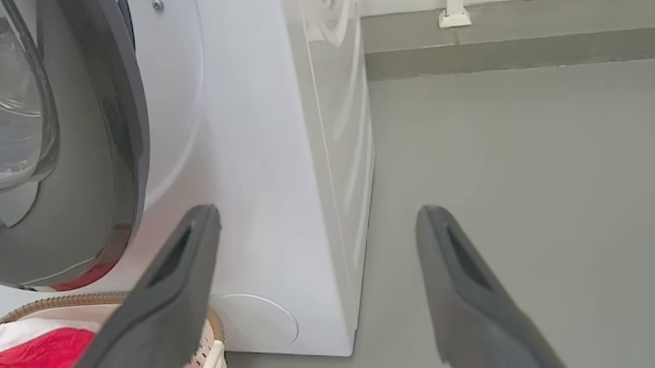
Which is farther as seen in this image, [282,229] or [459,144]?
[459,144]

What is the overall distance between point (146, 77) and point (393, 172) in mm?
544

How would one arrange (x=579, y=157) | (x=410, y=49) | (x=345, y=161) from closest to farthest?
(x=345, y=161) < (x=579, y=157) < (x=410, y=49)

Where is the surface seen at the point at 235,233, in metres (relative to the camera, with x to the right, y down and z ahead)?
(-0.090, 0.049, 0.485)

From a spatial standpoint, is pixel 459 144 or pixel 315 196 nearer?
pixel 315 196

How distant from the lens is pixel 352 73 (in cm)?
64.7

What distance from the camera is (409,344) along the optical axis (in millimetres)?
614

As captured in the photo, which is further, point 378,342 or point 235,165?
point 378,342

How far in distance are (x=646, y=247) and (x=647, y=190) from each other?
0.413ft

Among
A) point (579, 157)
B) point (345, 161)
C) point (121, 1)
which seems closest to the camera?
point (121, 1)

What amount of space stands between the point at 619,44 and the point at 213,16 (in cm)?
100.4

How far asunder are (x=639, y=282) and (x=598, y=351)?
0.122m

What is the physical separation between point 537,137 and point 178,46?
0.717 metres

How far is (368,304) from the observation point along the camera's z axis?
0.665 m

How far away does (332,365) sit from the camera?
60.5 cm

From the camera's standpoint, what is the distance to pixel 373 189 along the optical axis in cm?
85.3

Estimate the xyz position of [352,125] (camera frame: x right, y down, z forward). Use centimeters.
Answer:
(3.1, -7.6, 63.6)

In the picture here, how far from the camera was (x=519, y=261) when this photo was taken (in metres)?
0.692

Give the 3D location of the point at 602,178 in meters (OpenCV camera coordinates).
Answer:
(0.430, -0.009, 0.794)

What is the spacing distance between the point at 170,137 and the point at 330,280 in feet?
0.696

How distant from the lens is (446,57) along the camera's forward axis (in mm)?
1082

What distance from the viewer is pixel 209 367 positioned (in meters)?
0.455

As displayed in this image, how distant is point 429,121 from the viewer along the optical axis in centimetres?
98.9
